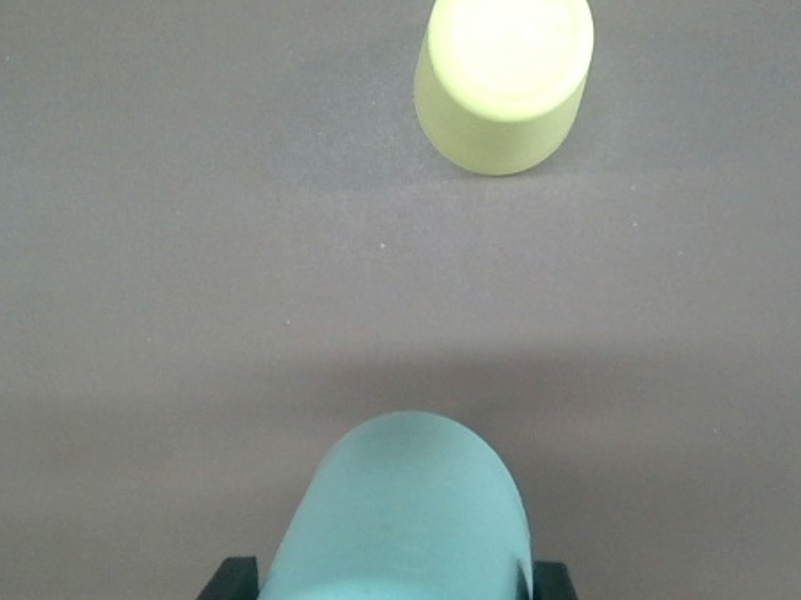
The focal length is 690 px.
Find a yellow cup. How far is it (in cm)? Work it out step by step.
Pixel: (507, 57)
Edges: (424, 40), (583, 85)
Size in pixels = √((583 - 424)² + (85 - 40)²) = 165 px
Physical size ≈ 5.7 cm
Distance = focal length · physical size / size in pixels = 690 · 5.7 / 165 = 23.8 cm
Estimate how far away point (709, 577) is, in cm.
33.9
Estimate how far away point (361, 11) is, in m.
0.310
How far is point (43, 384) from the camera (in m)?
0.338
